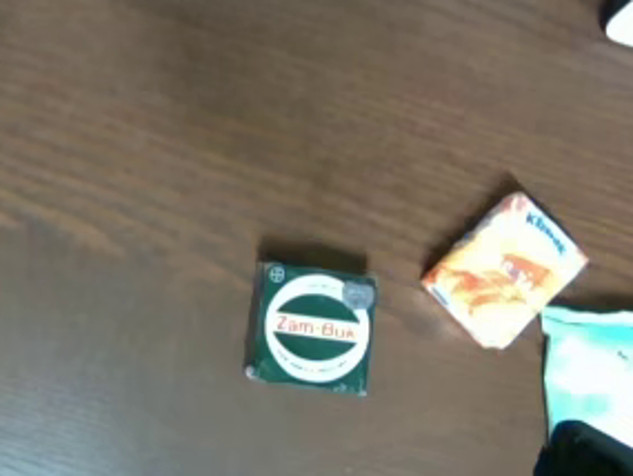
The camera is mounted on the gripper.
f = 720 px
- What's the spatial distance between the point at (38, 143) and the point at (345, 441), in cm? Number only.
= 24.1
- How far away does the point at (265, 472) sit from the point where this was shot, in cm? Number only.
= 40.3
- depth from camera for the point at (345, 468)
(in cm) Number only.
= 41.4
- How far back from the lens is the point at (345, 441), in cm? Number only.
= 41.5
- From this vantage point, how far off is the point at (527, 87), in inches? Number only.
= 18.3
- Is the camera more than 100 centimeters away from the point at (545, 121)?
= Nope.
